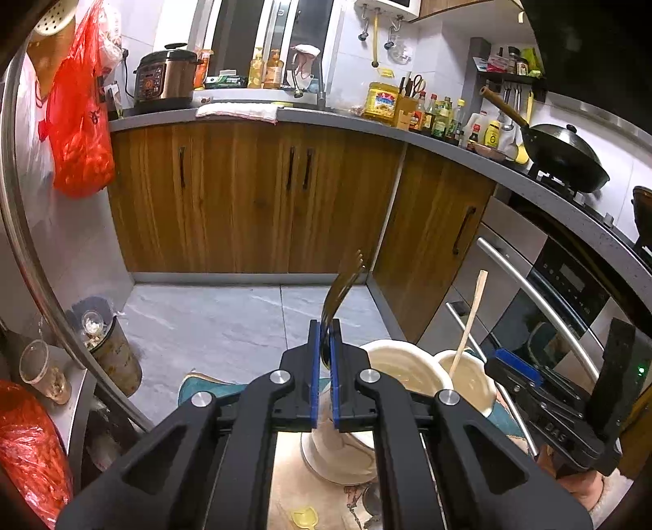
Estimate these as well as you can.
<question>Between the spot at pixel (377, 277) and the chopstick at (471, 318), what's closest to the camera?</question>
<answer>The chopstick at (471, 318) is closer to the camera.</answer>
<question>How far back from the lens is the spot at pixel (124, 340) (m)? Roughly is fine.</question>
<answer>The camera is 0.58m from the spot at pixel (124, 340).</answer>
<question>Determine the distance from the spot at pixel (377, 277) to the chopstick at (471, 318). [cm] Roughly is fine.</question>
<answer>Around 97cm, point to point.</answer>
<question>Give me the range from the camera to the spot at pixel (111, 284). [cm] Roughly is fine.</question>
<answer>Somewhere near 78cm.</answer>
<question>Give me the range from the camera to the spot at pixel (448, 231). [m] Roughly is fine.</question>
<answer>About 0.68m from the camera.</answer>
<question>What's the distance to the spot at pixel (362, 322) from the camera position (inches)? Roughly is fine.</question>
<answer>I'd say 43in.</answer>
